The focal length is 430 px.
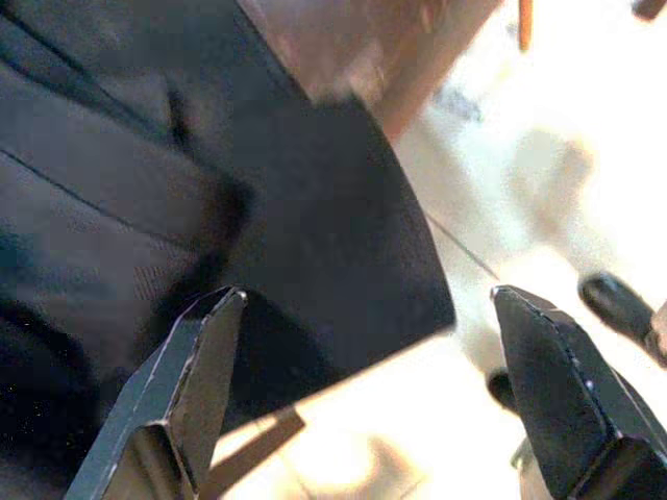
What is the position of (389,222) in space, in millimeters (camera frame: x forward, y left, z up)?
(111, -13, 8)

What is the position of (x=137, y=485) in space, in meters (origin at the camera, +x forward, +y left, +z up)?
(0.065, 0.031, -0.036)

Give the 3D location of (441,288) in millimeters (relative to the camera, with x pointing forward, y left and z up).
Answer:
(118, -28, -10)

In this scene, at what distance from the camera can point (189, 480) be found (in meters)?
0.074

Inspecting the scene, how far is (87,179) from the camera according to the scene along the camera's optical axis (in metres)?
0.099

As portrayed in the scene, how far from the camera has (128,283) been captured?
0.325 feet

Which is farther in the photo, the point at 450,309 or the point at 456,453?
the point at 456,453

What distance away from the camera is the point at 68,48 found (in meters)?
0.101

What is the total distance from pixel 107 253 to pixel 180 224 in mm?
18

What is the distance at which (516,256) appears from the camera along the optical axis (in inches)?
27.66

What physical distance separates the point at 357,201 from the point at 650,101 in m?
0.766

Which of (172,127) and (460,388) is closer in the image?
(172,127)

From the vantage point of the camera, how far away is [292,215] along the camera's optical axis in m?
0.109

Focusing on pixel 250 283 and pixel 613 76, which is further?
pixel 613 76

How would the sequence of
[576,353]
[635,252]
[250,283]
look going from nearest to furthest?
[576,353]
[250,283]
[635,252]

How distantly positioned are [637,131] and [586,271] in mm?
233

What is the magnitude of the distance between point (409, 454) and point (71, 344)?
2.401ft

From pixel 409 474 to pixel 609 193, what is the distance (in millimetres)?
569

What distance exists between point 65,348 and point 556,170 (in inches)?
29.12

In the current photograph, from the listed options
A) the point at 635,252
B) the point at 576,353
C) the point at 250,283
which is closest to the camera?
the point at 576,353

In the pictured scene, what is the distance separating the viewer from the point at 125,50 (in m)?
0.100

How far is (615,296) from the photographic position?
24.20 inches

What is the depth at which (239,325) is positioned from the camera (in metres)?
0.097
